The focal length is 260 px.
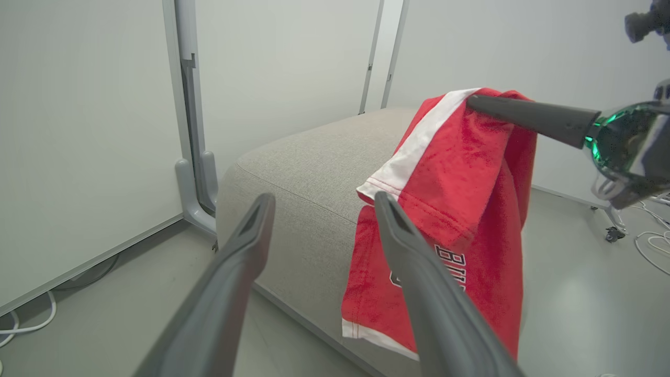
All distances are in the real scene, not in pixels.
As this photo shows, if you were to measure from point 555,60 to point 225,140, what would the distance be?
139.2 centimetres

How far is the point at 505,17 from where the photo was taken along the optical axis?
3.617ft

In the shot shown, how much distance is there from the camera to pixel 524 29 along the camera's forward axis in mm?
1086

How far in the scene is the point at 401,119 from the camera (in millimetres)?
810

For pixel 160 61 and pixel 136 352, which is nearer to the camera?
pixel 136 352

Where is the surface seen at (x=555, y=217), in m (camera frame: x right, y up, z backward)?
(1.029, -0.166, -1.162)

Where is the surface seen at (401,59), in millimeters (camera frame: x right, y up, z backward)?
(366, 680, -1413)

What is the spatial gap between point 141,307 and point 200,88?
53.6 centimetres

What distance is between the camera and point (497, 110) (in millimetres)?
186

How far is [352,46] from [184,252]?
1139 millimetres

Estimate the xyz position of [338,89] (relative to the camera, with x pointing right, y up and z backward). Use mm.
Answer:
(16, 467, -1284)

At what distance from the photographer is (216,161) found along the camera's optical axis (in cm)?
77.7

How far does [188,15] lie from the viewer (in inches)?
21.97

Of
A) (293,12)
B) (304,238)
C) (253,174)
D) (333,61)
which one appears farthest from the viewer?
(333,61)

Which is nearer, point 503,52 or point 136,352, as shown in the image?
point 136,352

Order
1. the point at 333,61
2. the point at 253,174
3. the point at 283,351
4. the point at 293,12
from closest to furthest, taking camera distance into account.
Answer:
1. the point at 253,174
2. the point at 283,351
3. the point at 293,12
4. the point at 333,61

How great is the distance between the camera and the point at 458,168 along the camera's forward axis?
186mm

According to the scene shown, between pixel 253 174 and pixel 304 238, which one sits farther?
pixel 253 174

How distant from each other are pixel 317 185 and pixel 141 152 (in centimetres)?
45.0

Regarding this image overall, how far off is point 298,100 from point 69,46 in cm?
69.8

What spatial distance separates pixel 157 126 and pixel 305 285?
19.80 inches

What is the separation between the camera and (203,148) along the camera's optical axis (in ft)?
2.368

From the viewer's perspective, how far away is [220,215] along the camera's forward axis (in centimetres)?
51.8
